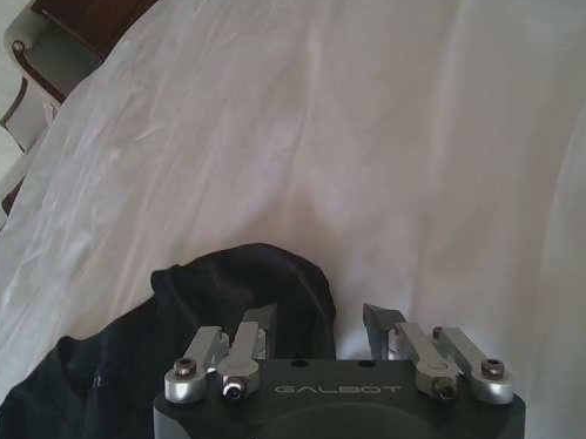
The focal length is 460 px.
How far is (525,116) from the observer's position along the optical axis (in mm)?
221

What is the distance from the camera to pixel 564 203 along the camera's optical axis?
182 mm

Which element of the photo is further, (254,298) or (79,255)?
(79,255)

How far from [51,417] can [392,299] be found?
35.0cm

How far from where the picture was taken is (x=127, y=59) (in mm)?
1021

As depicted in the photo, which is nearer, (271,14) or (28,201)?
(271,14)

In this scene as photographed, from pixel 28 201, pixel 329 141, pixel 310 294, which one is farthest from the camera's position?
pixel 28 201

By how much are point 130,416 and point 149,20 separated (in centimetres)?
101.2

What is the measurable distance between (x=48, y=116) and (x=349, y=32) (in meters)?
2.97

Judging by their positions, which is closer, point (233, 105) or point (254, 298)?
point (254, 298)

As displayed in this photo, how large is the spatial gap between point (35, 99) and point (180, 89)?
3164 millimetres

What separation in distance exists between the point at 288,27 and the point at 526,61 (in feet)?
0.96

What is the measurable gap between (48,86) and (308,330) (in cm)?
282.8

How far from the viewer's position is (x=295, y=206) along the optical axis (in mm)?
331

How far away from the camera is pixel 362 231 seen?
272 millimetres

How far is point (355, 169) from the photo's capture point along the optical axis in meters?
0.30

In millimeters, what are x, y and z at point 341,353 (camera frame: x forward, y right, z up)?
(239, 25, -70)

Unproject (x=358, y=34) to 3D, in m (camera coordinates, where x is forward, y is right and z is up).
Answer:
(0.372, 0.054, 0.151)

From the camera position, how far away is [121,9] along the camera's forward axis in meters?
2.59

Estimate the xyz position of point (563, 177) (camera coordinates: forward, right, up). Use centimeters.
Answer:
(18.9, 11.3, 1.7)

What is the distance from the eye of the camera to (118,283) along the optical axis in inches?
18.53

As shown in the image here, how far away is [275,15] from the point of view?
1.680ft

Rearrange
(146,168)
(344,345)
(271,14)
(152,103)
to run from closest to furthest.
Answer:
(344,345)
(271,14)
(146,168)
(152,103)
